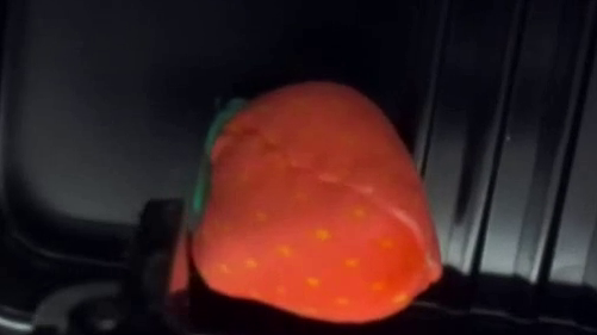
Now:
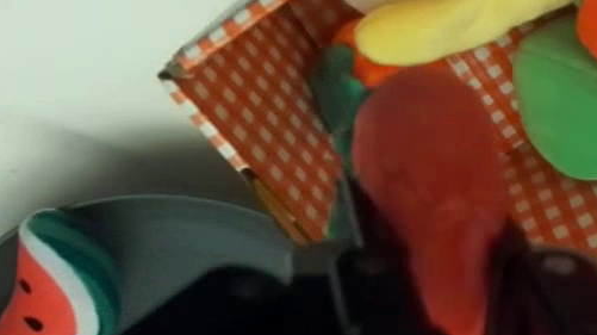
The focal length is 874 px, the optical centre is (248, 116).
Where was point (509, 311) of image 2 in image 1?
on the gripper
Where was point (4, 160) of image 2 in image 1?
out of view
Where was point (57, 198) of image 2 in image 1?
out of view
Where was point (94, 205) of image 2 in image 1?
out of view
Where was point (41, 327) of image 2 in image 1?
out of view
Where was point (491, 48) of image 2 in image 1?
out of view
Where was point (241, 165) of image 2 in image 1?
out of view
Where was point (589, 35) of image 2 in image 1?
out of view
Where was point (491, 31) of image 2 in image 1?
out of view
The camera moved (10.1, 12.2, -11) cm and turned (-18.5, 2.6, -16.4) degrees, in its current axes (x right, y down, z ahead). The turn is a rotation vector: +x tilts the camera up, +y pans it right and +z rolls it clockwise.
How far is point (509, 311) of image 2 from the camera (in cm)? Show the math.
Same point in image 1: it moves with the camera, so can't triangulate
Estimated depth ≈ 12.6 cm
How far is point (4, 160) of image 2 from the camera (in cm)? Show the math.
Same point in image 1: out of view, so can't triangulate
Estimated depth ≈ 44.5 cm
